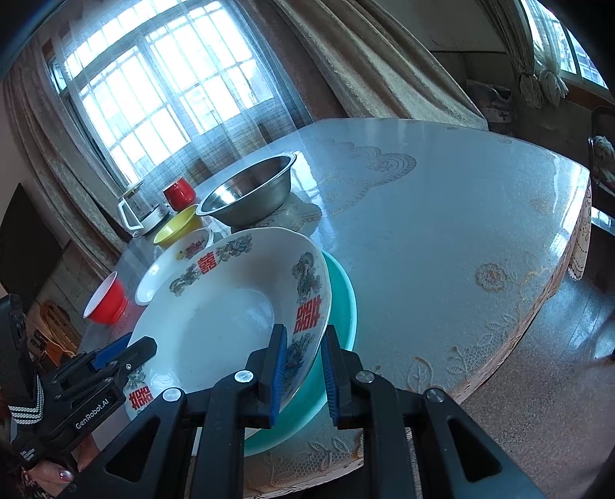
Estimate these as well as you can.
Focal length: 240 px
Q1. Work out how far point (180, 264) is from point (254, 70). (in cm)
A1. 113.4 cm

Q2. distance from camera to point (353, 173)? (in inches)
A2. 12.7 in

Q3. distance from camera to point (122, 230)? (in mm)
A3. 936 mm

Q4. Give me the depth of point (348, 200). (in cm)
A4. 27.0 cm

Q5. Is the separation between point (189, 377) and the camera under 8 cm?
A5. No

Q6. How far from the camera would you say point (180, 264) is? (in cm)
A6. 34.1 cm

